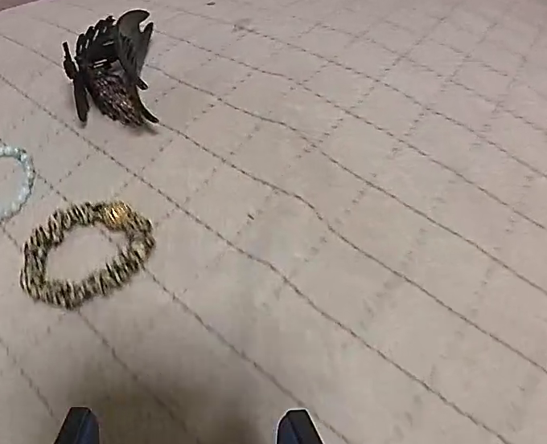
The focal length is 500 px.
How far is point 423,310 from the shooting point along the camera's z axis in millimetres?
185

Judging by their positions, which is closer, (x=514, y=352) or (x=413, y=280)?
(x=514, y=352)

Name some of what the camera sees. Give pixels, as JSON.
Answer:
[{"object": "gold-and-black bracelet", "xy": [85, 253]}]

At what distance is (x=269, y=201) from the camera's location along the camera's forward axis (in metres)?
0.224

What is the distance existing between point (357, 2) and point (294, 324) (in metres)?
0.277

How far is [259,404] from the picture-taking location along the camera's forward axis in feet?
0.536

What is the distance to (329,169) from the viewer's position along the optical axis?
236mm

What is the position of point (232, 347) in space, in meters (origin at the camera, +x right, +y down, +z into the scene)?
(-0.015, 0.046, 0.178)

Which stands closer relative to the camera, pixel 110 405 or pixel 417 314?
pixel 110 405

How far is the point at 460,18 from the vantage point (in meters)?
0.339

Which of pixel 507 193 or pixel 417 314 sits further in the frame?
pixel 507 193

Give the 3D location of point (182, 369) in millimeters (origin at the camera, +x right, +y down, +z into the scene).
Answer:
(-33, 54, 173)

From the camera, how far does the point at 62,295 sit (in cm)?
19.4

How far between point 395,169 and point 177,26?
20.4cm

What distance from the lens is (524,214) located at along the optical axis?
21.4 cm

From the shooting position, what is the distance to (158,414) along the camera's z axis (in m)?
0.161

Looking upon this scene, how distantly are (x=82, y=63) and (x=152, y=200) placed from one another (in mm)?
104

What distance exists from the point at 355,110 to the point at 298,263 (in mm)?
106
